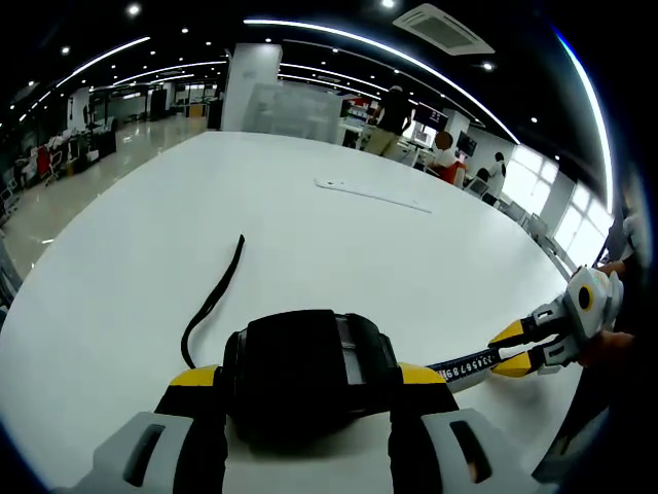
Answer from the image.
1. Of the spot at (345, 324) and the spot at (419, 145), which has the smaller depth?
spot at (345, 324)
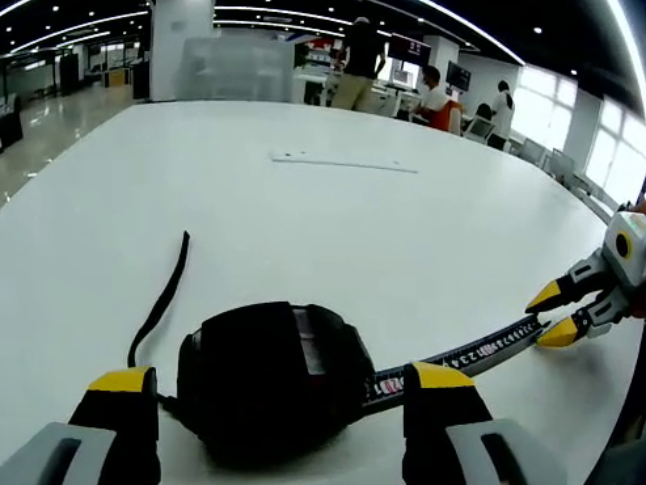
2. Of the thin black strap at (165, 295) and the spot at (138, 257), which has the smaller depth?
thin black strap at (165, 295)
